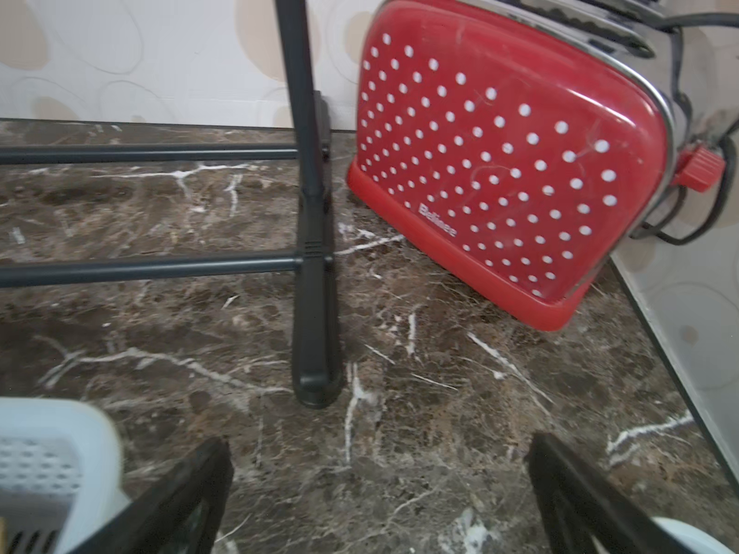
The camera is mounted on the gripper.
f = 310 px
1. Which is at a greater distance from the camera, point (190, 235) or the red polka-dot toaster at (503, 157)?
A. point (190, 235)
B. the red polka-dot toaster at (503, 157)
A
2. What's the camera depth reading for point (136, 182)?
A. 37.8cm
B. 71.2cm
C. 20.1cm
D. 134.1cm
A
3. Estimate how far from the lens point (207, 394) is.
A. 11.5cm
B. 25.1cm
B
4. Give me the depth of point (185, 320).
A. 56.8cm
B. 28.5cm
B
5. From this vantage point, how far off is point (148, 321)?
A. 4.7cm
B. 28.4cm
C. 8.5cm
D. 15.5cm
B
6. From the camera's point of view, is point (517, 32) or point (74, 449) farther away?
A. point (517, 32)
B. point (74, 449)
A
